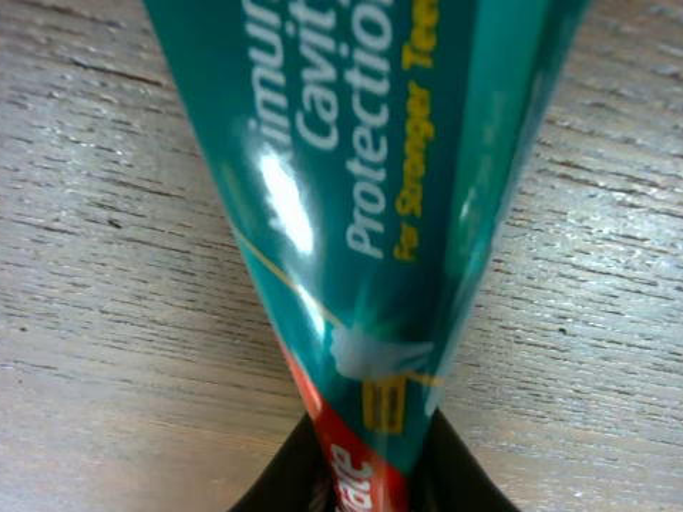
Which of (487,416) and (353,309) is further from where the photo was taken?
(487,416)

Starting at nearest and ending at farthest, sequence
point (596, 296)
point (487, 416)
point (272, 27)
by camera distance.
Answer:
point (272, 27)
point (596, 296)
point (487, 416)

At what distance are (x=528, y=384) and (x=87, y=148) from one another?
8.0cm

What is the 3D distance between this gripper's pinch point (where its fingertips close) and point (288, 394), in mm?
19

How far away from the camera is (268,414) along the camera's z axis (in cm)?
10.9

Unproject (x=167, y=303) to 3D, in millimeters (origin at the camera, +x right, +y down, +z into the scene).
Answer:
(-29, 8, 80)

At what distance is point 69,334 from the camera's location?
0.093 m

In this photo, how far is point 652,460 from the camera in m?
0.102

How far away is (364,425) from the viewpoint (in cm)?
6.1

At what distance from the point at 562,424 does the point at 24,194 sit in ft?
0.342

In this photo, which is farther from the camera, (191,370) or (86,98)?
(191,370)

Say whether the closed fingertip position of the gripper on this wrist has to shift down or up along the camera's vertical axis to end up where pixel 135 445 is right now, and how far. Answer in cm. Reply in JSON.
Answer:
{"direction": "down", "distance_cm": 2.1}

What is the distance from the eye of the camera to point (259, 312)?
0.257ft

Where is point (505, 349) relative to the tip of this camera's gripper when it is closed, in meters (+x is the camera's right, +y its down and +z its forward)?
(0.021, -0.018, -0.019)

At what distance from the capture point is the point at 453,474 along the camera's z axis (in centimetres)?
6.2

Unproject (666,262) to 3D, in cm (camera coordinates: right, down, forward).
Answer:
(4.3, 0.1, 5.7)

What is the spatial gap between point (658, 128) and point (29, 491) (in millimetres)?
243

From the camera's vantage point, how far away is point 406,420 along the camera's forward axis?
0.061 meters

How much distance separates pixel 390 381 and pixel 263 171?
2.9cm

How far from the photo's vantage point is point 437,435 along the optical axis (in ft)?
0.238

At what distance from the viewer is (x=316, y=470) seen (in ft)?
0.229

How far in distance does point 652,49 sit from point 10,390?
14.2 centimetres

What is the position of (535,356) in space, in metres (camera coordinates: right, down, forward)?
(0.034, 0.017, 0.077)

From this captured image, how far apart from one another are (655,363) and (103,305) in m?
0.095

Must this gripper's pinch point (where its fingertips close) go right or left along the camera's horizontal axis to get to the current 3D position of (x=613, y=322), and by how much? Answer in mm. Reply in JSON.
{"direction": "right", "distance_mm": 35}

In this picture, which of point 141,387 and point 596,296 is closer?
point 596,296

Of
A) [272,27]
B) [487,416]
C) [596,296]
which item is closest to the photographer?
[272,27]
